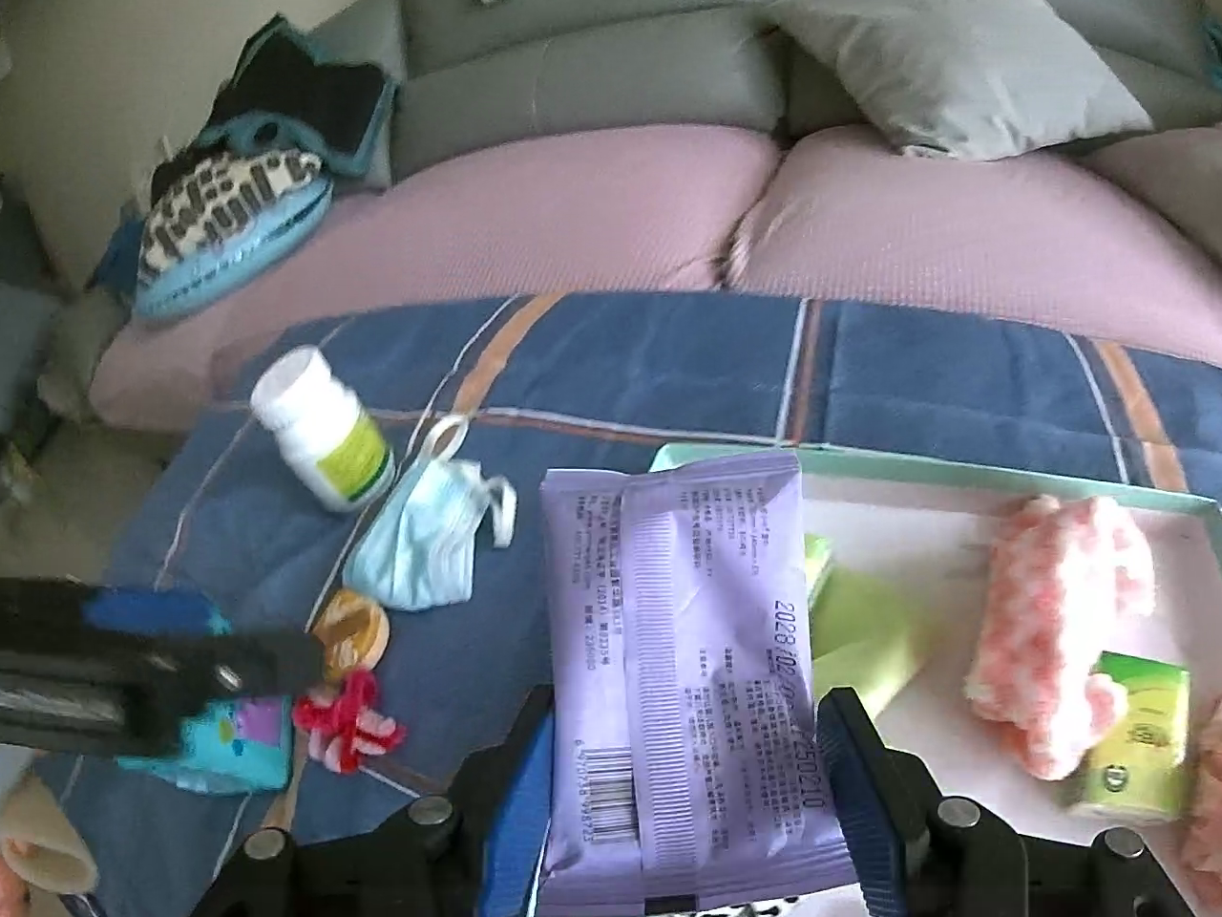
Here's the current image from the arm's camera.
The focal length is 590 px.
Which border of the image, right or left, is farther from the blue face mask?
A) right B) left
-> A
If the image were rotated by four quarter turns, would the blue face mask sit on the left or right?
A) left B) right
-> A
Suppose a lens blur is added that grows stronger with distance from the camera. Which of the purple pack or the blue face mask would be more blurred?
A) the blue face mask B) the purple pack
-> A
